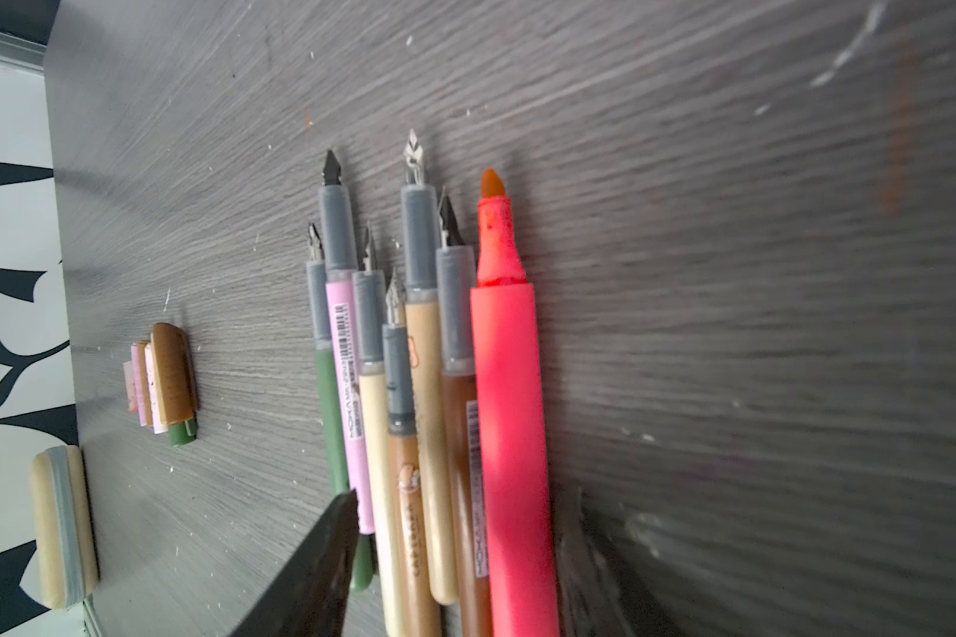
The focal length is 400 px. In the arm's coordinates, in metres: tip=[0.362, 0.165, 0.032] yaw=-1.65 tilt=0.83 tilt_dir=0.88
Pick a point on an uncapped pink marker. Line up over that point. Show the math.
Uncapped pink marker: at (508, 417)
Spot straight below the gripper: (476, 499)
Error right in the image ≈ 0.012 m
Error up in the image ≈ 0.023 m
Image right, in the arm's axes = (cos(yaw), sin(yaw)) = (cos(-1.65), sin(-1.65)) = (-0.079, -0.997)
Image up, in the arm's axes = (-sin(yaw), cos(yaw)) = (0.997, -0.079)
Move = error right * image right + error up * image up = 0.012 * (-0.079, -0.997) + 0.023 * (0.997, -0.079) = (0.022, -0.014) m
Goal = tip + move = (0.362, 0.165) + (0.022, -0.014) = (0.384, 0.151) m
Distance to move = sqrt(0.022^2 + (-0.014)^2) = 0.026 m
Lined up before the move (within 0.02 m)? 0.026 >= 0.02, so no
